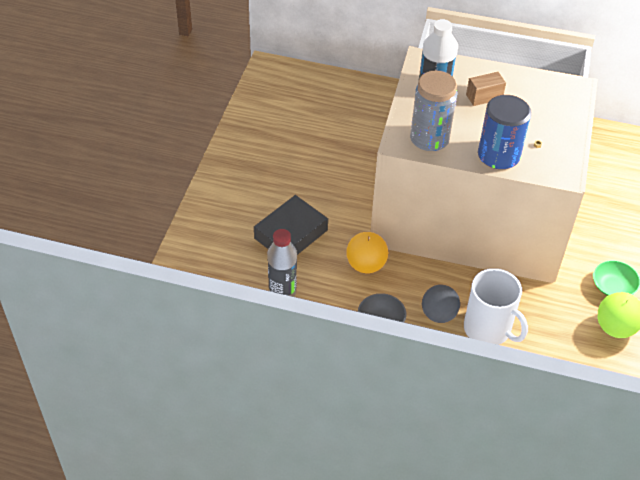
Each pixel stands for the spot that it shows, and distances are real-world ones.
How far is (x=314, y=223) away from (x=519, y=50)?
0.541 meters

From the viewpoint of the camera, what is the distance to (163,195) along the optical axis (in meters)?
3.160

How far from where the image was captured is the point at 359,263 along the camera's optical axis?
1867mm

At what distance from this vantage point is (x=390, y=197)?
6.024ft

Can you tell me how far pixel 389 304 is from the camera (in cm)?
185.0

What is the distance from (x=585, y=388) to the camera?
1154 millimetres

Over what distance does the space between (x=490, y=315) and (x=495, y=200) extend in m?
0.199

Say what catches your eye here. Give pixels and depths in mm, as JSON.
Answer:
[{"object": "block", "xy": [485, 88], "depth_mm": 1816}, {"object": "jar", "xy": [433, 110], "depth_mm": 1688}]

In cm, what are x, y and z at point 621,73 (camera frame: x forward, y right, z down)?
(209.7, 61.3, -33.9)

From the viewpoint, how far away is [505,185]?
1.744 metres

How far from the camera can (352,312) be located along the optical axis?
47.01 inches

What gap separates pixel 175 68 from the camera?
353.1cm

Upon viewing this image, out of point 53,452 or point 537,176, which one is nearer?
point 537,176

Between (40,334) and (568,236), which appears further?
(568,236)

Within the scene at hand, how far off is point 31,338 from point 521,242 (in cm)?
87.9

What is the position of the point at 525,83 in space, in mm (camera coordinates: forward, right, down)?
(1884, 375, -286)

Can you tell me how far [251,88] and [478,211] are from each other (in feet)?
2.155
